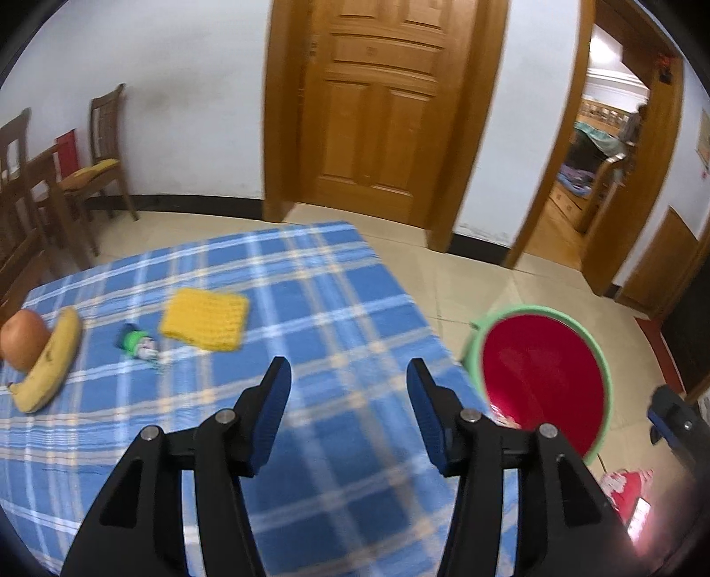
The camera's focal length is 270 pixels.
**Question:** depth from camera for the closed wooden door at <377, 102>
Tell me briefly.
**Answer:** Looks like 1107 millimetres.

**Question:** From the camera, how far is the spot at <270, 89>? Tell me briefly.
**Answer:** About 911 millimetres.

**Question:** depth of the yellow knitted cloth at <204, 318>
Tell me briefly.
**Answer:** 218 millimetres.

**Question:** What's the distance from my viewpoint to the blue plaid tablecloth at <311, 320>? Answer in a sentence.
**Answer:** The blue plaid tablecloth at <311, 320> sits about 251 millimetres away.

